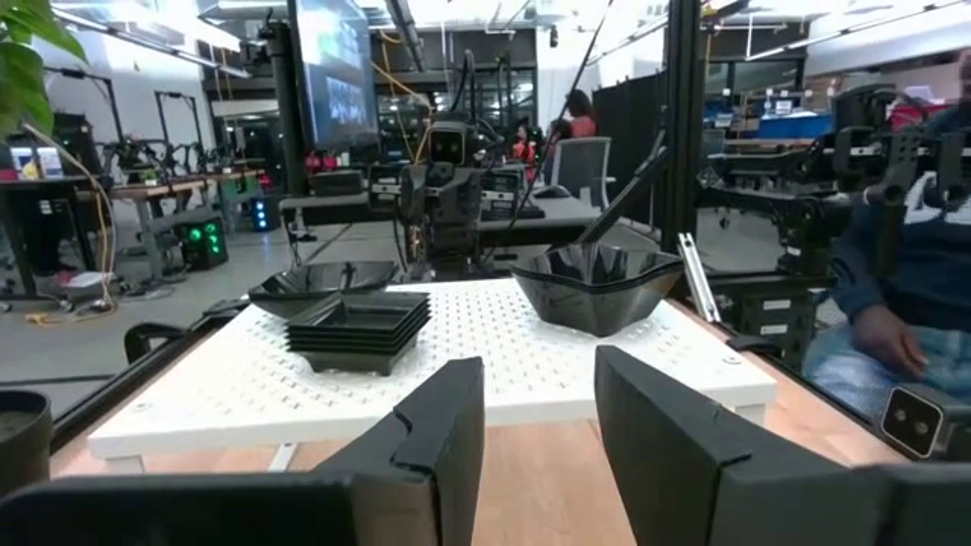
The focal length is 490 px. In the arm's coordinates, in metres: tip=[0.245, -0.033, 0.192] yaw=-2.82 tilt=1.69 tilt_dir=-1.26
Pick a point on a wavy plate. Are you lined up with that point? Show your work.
Wavy plate: at (595, 285)
Going straight down, the gripper lands: below the image
Offset right in the image ≈ 0.050 m
Offset up in the image ≈ 0.176 m
Image right, in the arm's axes = (cos(yaw), sin(yaw)) = (cos(-2.82), sin(-2.82)) = (-0.949, -0.316)
Image up, in the arm's axes = (-sin(yaw), cos(yaw)) = (0.316, -0.949)
Move = offset right × image right + offset up × image up = 0.050 × (-0.949, -0.316) + 0.176 × (0.316, -0.949) = (0.008, -0.183) m
Target = tip + move = (0.245, -0.033) + (0.008, -0.183) = (0.253, -0.216) m
Distance to move = √(0.008² + (-0.183)²) = 0.183 m
Lined up (within 0.02 m)? 0.183 ≥ 0.02, so no
